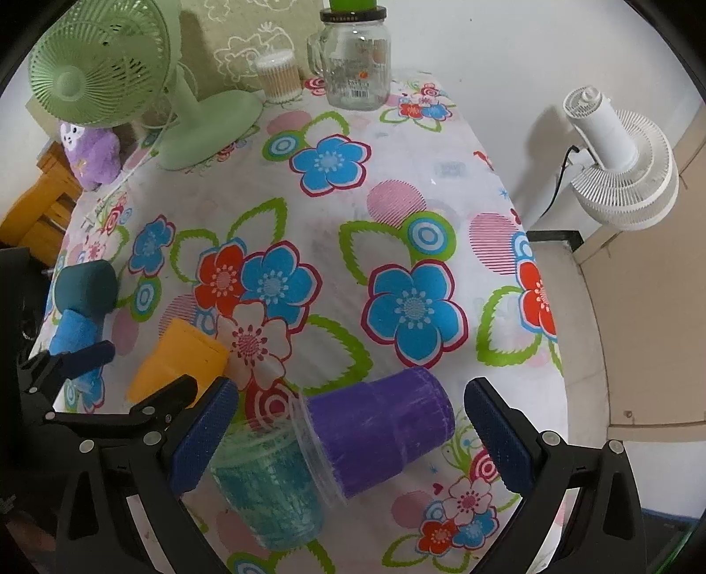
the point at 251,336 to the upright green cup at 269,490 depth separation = 87 mm
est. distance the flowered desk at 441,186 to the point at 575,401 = 1162 mm
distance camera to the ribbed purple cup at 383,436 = 120 mm
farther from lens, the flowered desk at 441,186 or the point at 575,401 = the point at 575,401
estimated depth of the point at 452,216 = 226 mm
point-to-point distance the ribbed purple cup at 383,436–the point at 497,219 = 215 mm
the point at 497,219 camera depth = 223 mm
